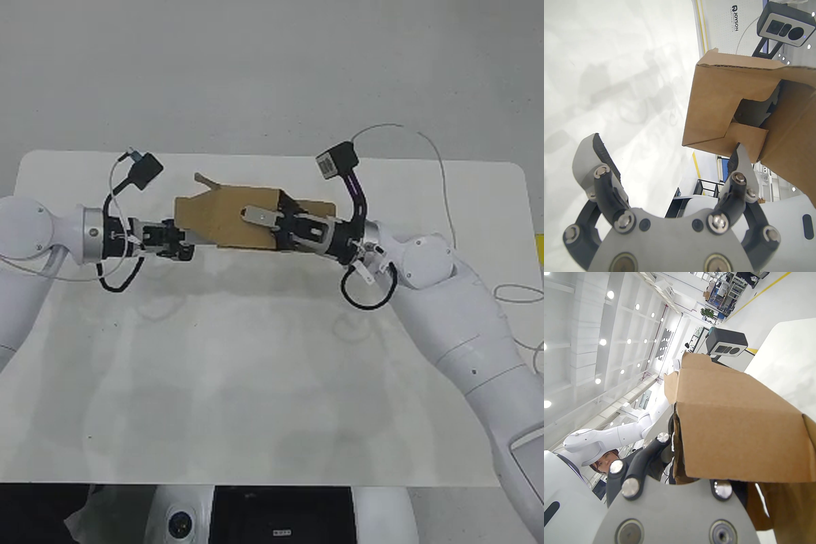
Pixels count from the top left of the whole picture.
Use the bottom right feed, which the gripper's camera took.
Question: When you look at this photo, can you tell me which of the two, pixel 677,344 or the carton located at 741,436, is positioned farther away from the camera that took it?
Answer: pixel 677,344

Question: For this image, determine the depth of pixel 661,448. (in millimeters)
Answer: 81 millimeters

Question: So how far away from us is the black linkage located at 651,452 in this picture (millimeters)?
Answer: 78 millimeters

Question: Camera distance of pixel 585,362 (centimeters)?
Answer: 385.6 centimeters

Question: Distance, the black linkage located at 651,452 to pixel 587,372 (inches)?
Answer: 207.5 inches

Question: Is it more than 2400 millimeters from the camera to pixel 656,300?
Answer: yes

